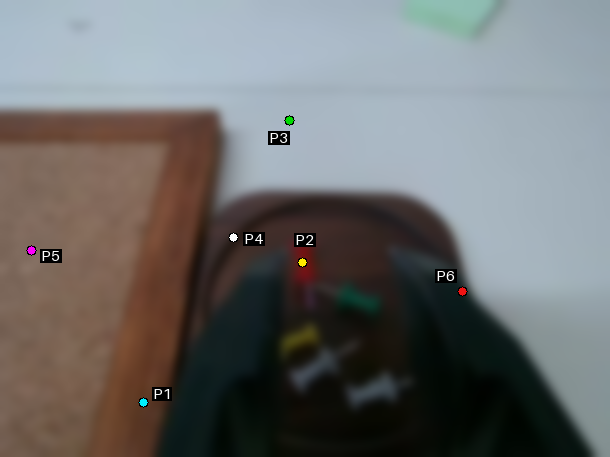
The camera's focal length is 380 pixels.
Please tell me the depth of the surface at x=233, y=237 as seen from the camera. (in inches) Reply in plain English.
The camera is 5.6 in from the surface at x=233, y=237.
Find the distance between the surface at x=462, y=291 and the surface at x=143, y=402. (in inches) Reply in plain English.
Around 3.6 in, point to point.
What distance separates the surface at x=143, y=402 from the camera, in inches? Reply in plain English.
It's roughly 4.2 in from the lens.
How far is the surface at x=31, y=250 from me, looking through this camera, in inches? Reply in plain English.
I'd say 5.3 in.
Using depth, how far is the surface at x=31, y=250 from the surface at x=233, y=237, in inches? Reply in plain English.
Approximately 2.9 in.
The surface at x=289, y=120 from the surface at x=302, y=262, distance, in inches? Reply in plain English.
It comes to 3.7 in.
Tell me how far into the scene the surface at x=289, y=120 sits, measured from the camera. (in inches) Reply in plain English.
Depth: 8.0 in.
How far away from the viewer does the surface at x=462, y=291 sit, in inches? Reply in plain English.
Its depth is about 2.9 in.
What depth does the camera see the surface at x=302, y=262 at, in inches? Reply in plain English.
That's 5.6 in.
